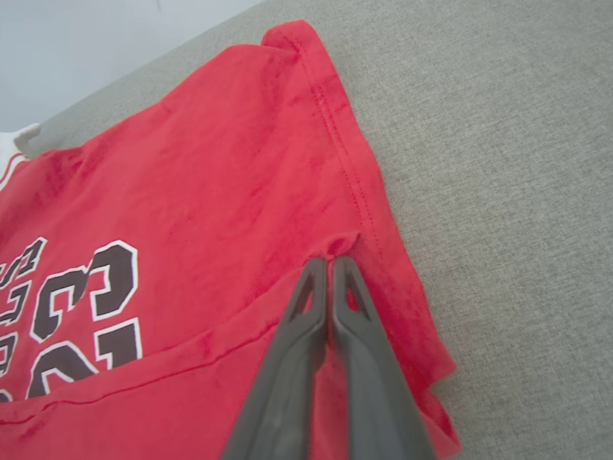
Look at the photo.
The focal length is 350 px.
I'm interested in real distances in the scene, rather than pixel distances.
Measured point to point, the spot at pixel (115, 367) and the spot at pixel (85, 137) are 22.3 cm apart.
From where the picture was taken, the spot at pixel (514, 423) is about 11.3 cm away.
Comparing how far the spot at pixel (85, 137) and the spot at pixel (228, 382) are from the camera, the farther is the spot at pixel (85, 137).
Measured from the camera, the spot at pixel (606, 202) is 13.3 cm away.
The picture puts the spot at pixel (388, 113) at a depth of 19.9 cm.
